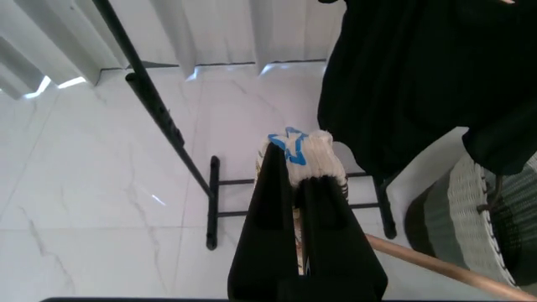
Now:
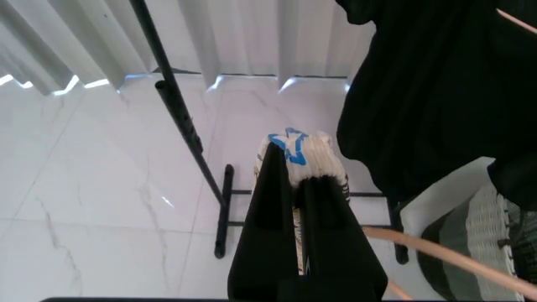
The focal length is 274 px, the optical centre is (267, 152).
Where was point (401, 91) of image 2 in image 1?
[376, 67]
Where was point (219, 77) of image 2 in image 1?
[197, 68]
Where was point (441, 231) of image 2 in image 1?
[425, 204]
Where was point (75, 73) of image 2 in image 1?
[45, 74]
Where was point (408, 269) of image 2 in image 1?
[396, 242]
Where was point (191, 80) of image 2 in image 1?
[169, 74]
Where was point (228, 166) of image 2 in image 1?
[214, 158]
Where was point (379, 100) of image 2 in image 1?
[355, 78]
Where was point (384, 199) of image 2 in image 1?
[370, 177]
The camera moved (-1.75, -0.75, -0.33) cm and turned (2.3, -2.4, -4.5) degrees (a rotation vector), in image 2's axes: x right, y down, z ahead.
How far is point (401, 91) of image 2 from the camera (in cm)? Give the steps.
In image 1: (376, 67)
Lens distortion: small
Without the rotation = (376, 67) rotated by (-2.3, 2.4, 4.5) degrees = (394, 87)
Shift in x = 394 - 401 = -7 px, too small to triangulate
Depth ≈ 57.8 cm
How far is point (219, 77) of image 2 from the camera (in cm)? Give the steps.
In image 1: (197, 68)
Lens distortion: small
Without the rotation = (197, 68) rotated by (-2.3, 2.4, 4.5) degrees = (216, 76)
Shift in x = 216 - 219 = -3 px, too small to triangulate
Depth ≈ 158.6 cm
